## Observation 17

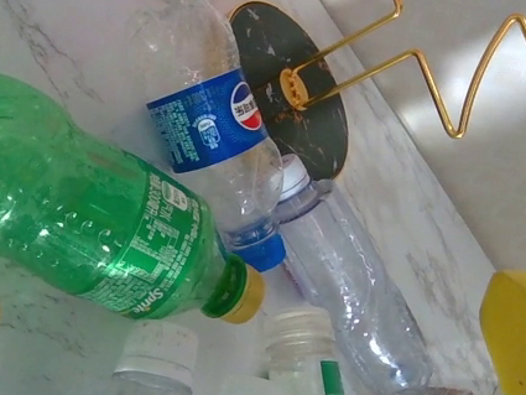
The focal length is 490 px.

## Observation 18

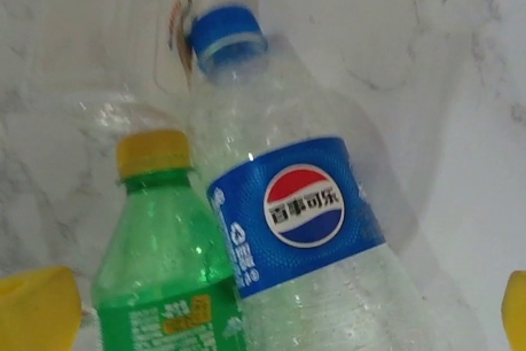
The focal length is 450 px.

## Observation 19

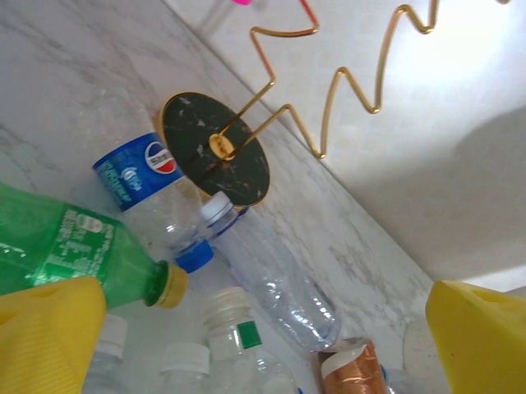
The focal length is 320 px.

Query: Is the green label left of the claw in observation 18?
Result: Yes.
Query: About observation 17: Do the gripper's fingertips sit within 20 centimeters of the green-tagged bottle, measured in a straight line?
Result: Yes.
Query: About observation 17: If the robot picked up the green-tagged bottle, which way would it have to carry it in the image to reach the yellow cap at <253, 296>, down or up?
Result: Down.
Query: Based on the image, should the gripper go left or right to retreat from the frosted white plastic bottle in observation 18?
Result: Left.
